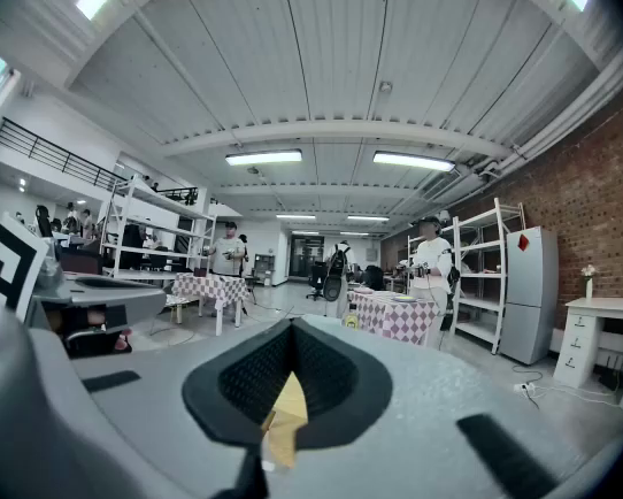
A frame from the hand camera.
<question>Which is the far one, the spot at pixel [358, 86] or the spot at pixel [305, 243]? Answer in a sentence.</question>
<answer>Between the spot at pixel [358, 86] and the spot at pixel [305, 243], the more distant from the lens is the spot at pixel [305, 243].</answer>
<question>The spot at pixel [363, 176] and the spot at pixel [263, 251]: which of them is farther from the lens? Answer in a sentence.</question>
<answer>Of the two, the spot at pixel [363, 176] and the spot at pixel [263, 251], the farther is the spot at pixel [263, 251].</answer>
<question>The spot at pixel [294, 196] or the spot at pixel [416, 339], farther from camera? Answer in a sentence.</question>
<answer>Measured from the camera, the farther of the spot at pixel [294, 196] and the spot at pixel [416, 339] is the spot at pixel [294, 196].</answer>
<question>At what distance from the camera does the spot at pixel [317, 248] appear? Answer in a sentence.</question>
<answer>The distance between the camera and the spot at pixel [317, 248] comes out to 6.42 meters.</answer>
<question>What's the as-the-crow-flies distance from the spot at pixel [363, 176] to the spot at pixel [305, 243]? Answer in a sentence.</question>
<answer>The spot at pixel [363, 176] and the spot at pixel [305, 243] are 3.64 meters apart.</answer>
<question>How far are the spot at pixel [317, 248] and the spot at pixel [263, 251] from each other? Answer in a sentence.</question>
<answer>The distance separating the spot at pixel [317, 248] and the spot at pixel [263, 251] is roughly 1.99 meters.</answer>
